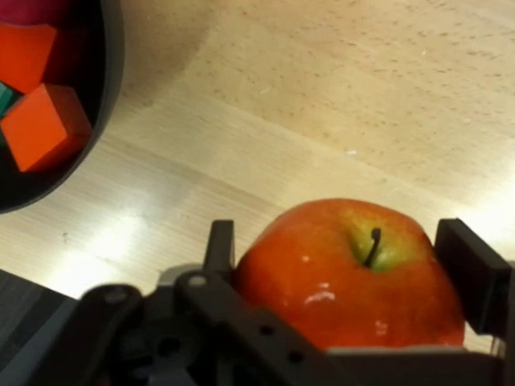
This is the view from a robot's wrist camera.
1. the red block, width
42mm
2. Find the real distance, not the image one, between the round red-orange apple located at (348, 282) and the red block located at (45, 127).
164mm
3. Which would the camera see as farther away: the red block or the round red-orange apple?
the red block
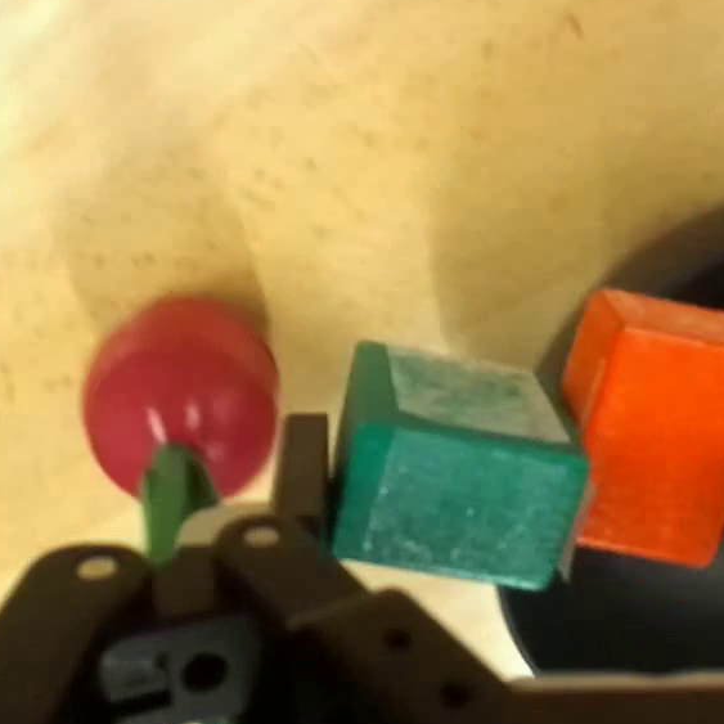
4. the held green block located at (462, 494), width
38mm
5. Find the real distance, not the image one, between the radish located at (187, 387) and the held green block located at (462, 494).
103mm
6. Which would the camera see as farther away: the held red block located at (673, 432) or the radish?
the radish
